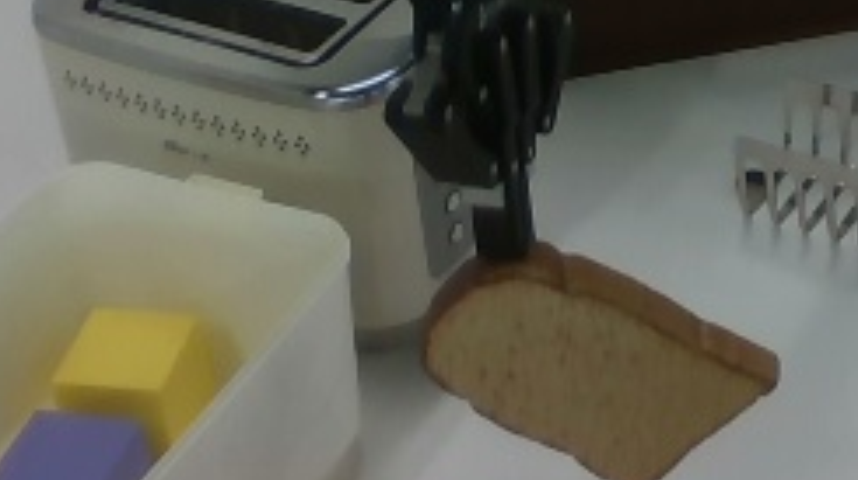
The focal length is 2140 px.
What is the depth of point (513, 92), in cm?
87.9
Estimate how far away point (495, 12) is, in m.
0.873
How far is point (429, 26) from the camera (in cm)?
85.0
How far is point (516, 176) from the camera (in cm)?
90.1
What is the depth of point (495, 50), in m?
0.862
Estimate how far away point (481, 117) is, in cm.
88.2
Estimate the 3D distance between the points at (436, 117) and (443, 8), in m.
0.043
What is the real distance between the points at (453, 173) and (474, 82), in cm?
4.2
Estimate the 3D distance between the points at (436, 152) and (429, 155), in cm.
0.6
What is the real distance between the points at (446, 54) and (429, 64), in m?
0.009
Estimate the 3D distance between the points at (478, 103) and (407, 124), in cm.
3.8
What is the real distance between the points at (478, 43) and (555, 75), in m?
0.070
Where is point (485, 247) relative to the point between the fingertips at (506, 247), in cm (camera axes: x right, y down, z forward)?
-0.9, -0.1, -1.2
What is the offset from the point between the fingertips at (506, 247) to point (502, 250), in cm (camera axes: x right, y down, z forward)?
-0.1, 0.0, -1.6
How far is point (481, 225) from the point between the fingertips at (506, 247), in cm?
2.3
